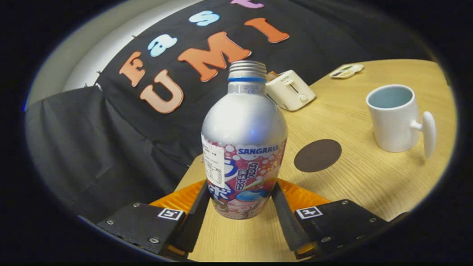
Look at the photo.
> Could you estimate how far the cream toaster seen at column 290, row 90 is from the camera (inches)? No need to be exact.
About 19 inches
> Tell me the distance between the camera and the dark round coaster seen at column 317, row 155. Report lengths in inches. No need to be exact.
About 10 inches
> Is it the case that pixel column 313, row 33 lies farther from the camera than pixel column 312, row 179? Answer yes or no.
Yes
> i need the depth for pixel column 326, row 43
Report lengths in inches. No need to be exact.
About 24 inches
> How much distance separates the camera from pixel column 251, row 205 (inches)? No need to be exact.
About 5 inches
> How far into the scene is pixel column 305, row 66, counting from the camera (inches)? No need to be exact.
About 29 inches
